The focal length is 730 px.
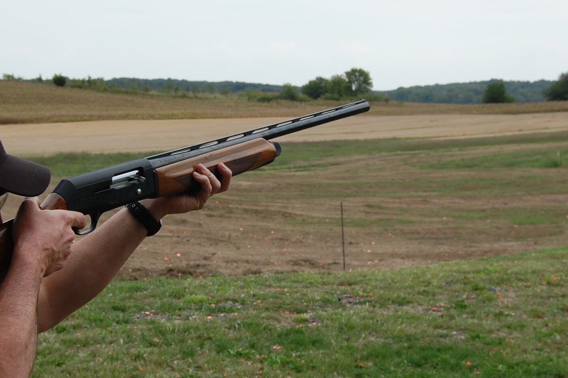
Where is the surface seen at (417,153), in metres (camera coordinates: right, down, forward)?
(6.58, -1.78, 36.61)

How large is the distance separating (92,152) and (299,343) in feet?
91.8

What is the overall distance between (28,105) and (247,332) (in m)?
53.2

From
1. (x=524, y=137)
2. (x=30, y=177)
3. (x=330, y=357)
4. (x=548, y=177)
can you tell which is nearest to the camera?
(x=30, y=177)

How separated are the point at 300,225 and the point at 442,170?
14239 millimetres

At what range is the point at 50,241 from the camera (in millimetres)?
2250

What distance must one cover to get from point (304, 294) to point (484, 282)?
8.57ft

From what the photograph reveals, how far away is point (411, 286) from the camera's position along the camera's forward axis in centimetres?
982

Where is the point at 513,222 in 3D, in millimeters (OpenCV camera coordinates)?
(5799, 850, 18884)

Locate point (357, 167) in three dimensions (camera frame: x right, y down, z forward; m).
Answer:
(3.12, -0.92, 31.61)

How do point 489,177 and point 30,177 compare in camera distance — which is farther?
point 489,177

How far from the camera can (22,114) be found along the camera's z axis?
49215mm

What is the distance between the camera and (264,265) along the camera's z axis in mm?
12639

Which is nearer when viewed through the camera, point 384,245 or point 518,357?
point 518,357

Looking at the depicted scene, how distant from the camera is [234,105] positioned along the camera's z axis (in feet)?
196

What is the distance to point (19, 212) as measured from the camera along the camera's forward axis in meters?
2.27

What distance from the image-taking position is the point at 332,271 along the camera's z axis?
1222 centimetres

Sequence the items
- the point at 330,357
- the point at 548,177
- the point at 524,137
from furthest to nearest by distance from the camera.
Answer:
the point at 524,137
the point at 548,177
the point at 330,357

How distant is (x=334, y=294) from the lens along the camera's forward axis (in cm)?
928

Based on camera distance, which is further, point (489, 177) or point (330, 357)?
point (489, 177)

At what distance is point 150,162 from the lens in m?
3.30

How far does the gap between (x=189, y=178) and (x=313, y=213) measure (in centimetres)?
1604

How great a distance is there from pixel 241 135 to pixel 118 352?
3.68 meters
